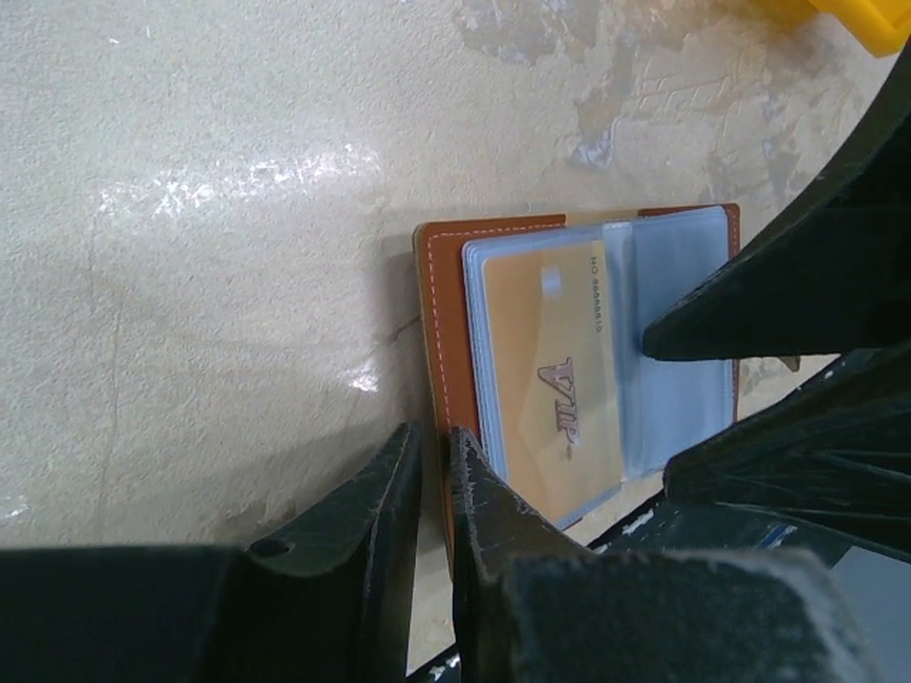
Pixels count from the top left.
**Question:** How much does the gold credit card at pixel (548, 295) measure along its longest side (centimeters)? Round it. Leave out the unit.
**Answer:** 9

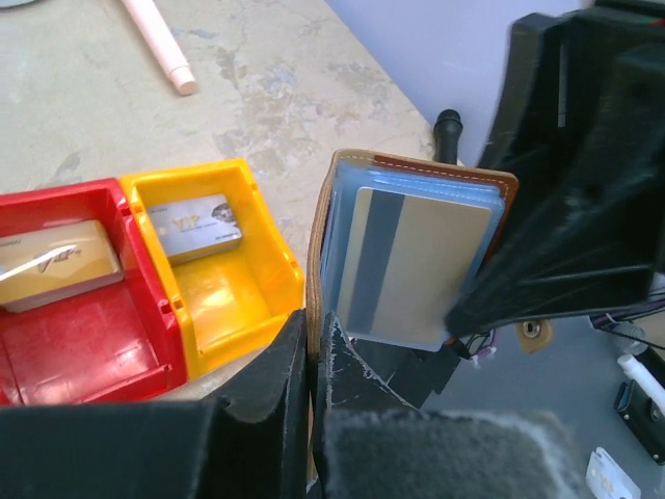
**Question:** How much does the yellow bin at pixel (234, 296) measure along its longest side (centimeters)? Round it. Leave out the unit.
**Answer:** 18

